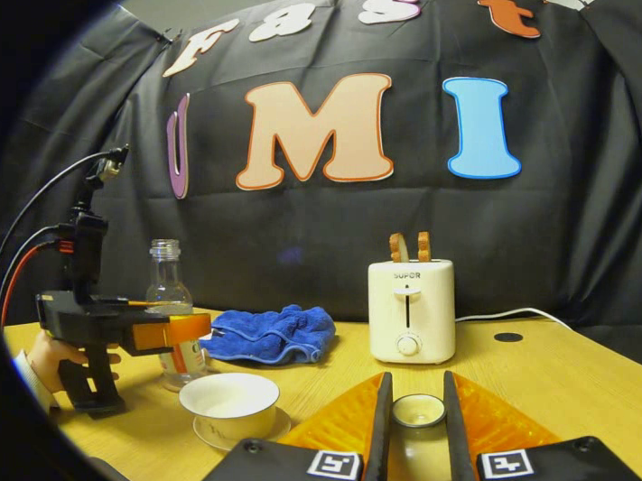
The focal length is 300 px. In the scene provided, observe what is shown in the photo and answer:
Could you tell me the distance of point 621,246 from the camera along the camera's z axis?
1.272 feet

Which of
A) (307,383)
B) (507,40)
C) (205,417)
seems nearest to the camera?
(205,417)

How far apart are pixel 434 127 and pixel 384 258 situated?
1.243 ft

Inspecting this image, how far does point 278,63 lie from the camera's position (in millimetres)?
740

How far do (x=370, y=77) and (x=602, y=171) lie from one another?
2.158 ft

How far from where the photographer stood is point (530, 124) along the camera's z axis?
1.716 feet

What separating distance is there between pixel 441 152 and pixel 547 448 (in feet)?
2.213

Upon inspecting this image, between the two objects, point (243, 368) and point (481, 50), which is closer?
point (243, 368)

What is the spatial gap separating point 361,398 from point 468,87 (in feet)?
2.568

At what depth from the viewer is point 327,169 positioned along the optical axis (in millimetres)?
688

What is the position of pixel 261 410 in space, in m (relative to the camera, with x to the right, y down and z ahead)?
(-0.061, 0.149, 0.196)

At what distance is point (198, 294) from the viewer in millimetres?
821

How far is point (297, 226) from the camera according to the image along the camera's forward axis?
717mm

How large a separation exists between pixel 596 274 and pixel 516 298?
0.698 ft

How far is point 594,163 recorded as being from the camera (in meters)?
0.441

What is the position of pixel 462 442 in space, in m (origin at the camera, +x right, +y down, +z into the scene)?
(0.038, 0.074, 0.063)

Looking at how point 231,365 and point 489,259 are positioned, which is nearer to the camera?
point 231,365

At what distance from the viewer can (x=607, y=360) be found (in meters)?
0.229

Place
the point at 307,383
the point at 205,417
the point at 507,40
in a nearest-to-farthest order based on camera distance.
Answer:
the point at 205,417, the point at 307,383, the point at 507,40

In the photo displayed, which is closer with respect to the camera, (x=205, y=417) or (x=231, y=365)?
(x=205, y=417)

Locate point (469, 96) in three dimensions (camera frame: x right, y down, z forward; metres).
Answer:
(0.338, -0.425, 0.580)

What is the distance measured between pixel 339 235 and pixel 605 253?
2.111ft

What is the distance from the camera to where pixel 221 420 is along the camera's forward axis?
0.180 m
